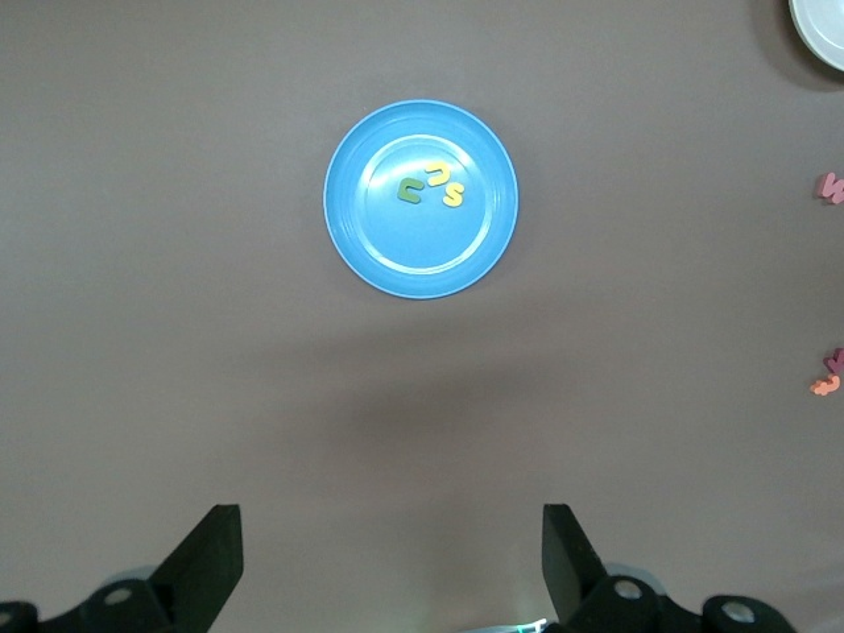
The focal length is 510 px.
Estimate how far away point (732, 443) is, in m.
0.609
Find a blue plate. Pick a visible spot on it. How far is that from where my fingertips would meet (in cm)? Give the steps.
Where the fingertips would meet: at (394, 515), depth ≈ 16.4 cm
Blue plate: at (420, 198), depth ≈ 53.2 cm
Forward = object depth − fingertip depth = 53.2 − 16.4 = 36.8 cm
Right of the fingertips ≈ 0.4 cm
Down from the fingertips ≈ -19.1 cm
Distance = √(forward² + right² + down²) = √(36.8² + 0.4² + (-19.1)²) = 41.5 cm
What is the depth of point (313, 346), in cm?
57.0
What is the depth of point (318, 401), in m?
0.583
